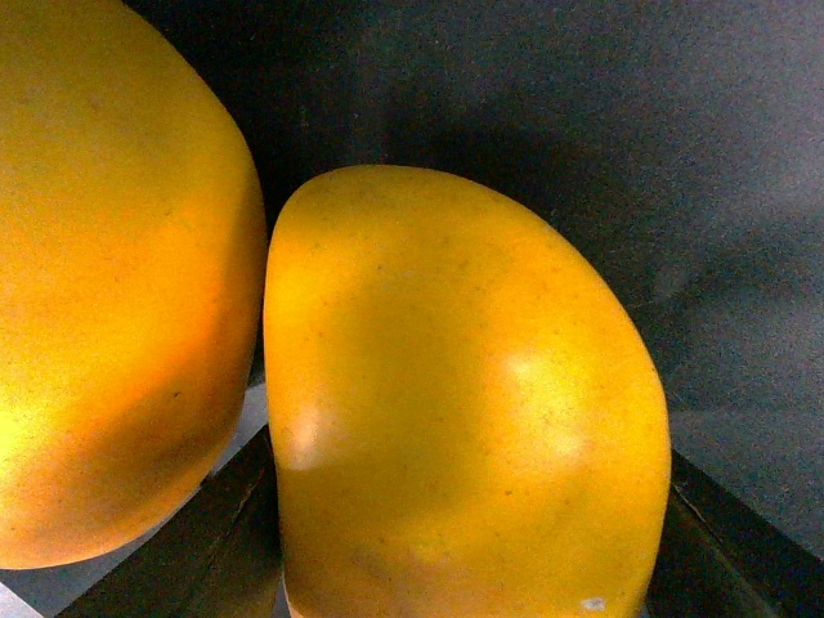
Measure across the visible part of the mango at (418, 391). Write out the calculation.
True span ≈ 5.6 cm
Edge pixels: (268, 391), (663, 391)
Apparent span = 663 - 268 = 395 px
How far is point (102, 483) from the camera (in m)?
0.075
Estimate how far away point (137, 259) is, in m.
0.066
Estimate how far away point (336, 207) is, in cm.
7.2
